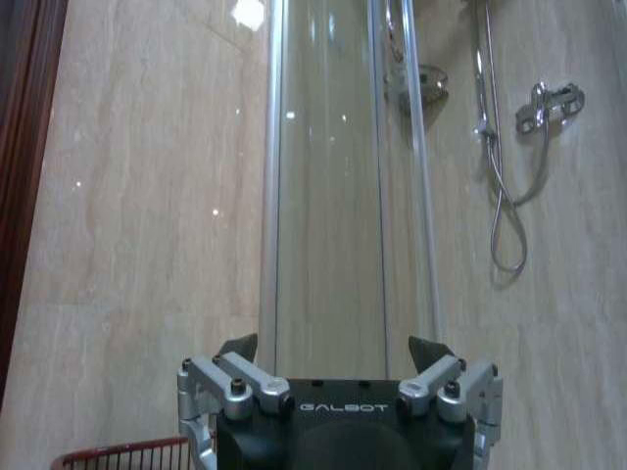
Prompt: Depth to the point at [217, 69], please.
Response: roughly 89.2 centimetres

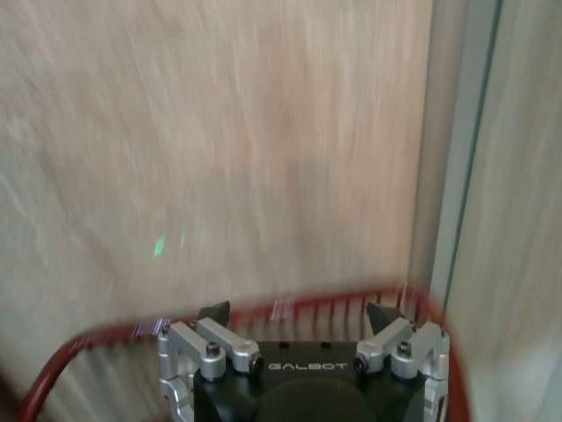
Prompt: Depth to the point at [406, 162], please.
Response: roughly 29.3 centimetres

